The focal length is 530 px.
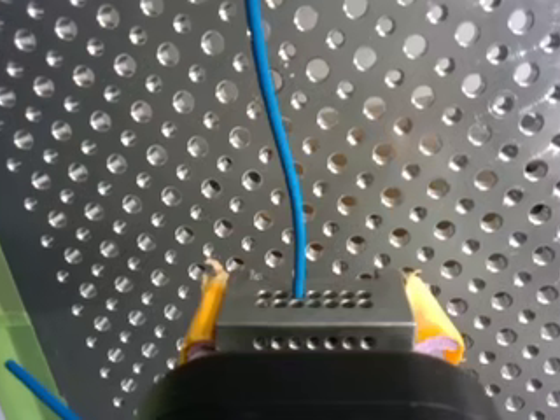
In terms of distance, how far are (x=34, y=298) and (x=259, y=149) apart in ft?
0.49

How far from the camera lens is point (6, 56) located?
0.24 metres

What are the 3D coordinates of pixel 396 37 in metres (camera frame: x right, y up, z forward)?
(0.046, 0.068, 0.209)

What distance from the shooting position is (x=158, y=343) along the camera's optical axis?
280 mm

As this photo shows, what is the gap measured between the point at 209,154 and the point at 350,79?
7.1 centimetres

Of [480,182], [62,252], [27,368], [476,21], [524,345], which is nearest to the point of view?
[476,21]

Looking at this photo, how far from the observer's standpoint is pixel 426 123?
219 mm

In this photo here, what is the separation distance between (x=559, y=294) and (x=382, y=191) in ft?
0.31

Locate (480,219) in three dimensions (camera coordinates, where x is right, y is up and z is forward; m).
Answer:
(0.089, -0.004, 0.229)

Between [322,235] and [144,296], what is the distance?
99 mm

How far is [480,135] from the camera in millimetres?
217

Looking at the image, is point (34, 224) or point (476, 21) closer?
point (476, 21)

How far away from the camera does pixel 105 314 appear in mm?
279

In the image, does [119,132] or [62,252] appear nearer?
[119,132]

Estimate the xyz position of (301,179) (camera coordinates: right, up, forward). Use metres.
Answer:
(0.010, 0.014, 0.236)

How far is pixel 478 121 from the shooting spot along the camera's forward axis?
21.5cm

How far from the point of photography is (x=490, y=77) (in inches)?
8.22

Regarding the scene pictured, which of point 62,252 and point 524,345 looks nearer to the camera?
point 524,345

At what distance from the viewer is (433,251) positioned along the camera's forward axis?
0.24 metres

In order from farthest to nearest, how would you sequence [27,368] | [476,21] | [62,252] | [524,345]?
[27,368] > [62,252] > [524,345] > [476,21]

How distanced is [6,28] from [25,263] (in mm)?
113

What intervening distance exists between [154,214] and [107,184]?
0.03 metres

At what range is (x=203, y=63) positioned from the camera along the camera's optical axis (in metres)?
0.23
